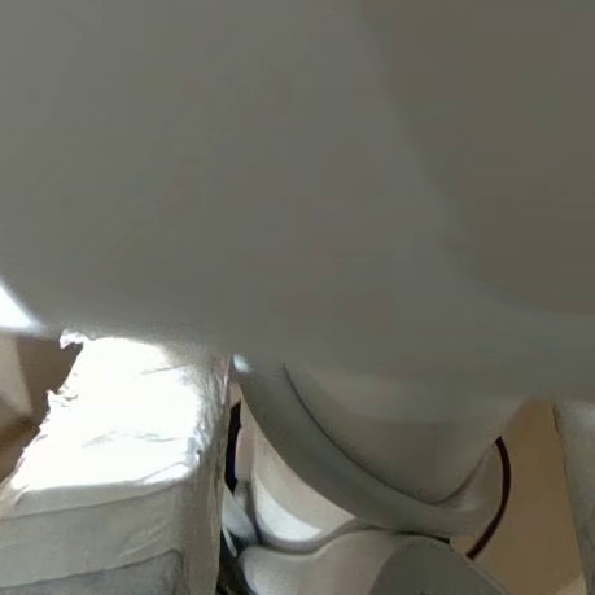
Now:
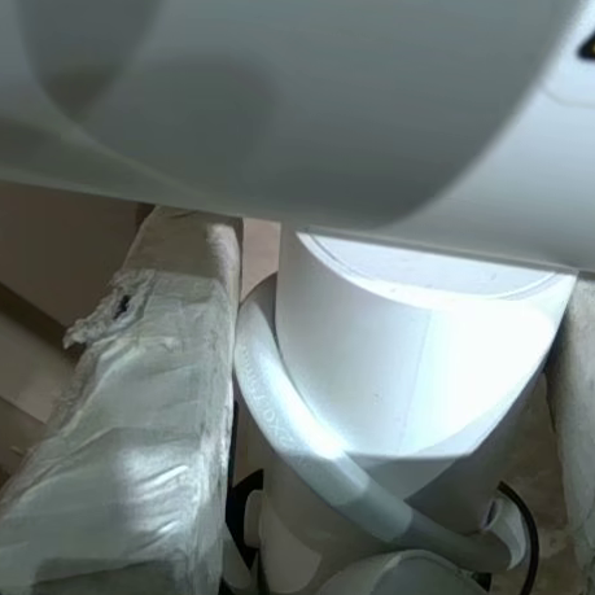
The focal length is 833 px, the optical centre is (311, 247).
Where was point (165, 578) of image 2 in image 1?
on the gripper
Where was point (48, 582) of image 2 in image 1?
on the gripper
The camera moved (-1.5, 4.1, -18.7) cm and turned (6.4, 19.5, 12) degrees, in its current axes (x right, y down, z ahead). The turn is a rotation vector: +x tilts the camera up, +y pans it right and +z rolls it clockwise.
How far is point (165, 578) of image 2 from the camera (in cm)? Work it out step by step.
In image 1: it moves with the camera, so can't triangulate
Depth ≈ 7.8 cm
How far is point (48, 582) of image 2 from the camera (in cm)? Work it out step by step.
In image 1: it moves with the camera, so can't triangulate
Depth ≈ 7.5 cm
